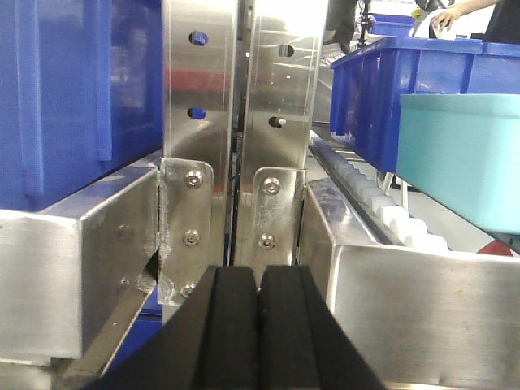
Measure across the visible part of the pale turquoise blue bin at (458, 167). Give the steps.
Real size ≈ 10.6 cm
Endpoints: (458, 95), (458, 214)
Size in pixels = 214 − 95 = 119 px
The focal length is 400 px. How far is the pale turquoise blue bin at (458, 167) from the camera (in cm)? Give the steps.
Distance = focal length × real size / size in pixels = 400 × 10.6 / 119 = 35.6 cm
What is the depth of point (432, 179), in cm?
42.7
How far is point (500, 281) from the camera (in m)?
0.19
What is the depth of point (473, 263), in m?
0.19
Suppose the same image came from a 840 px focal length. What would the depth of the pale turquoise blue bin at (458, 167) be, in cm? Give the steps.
Distance = focal length × real size / size in pixels = 840 × 10.6 / 119 = 74.8 cm
